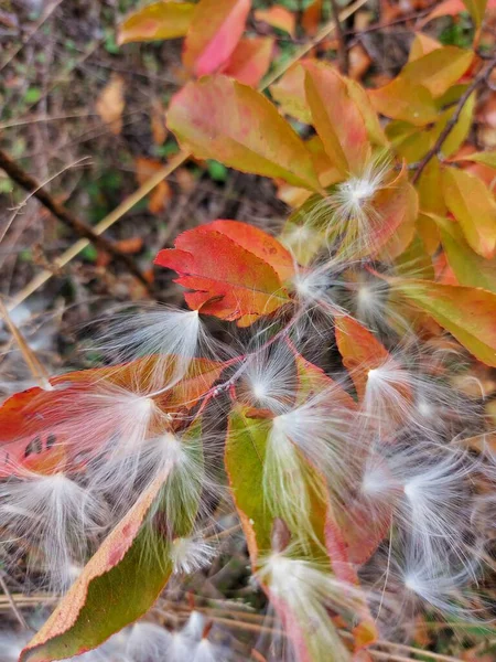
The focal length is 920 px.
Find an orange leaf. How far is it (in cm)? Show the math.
Pixel: (239, 130)
Edges: (175, 95), (316, 177)
Size in the image = sqrt((316 - 175)^2 + (177 - 95)^2) = 163 px
Physical size: about 5.7 cm
Distance = focal length * physical size / size in the image = 920 * 5.7 / 163 = 32.2 cm
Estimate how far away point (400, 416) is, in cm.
29.4
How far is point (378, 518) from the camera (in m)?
0.28
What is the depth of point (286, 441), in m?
0.28
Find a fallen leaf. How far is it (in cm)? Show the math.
Pixel: (111, 104)
Edges: (111, 131), (114, 74)
Size in the image = sqrt((114 - 111)^2 + (131 - 74)^2) = 57 px
Physical size: about 3.9 cm
Distance = focal length * physical size / size in the image = 920 * 3.9 / 57 = 62.9 cm
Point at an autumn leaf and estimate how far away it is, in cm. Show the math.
Pixel: (267, 522)
Edges: (234, 409), (357, 646)
Size in the image = sqrt((357 - 234)^2 + (646 - 409)^2) = 267 px
Physical size: about 7.6 cm
Distance = focal length * physical size / size in the image = 920 * 7.6 / 267 = 26.2 cm
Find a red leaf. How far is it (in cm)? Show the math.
Pixel: (230, 270)
Edges: (161, 251), (286, 289)
Size in the image = sqrt((286 - 161)^2 + (289 - 251)^2) = 131 px
Physical size: about 4.1 cm
Distance = focal length * physical size / size in the image = 920 * 4.1 / 131 = 28.8 cm
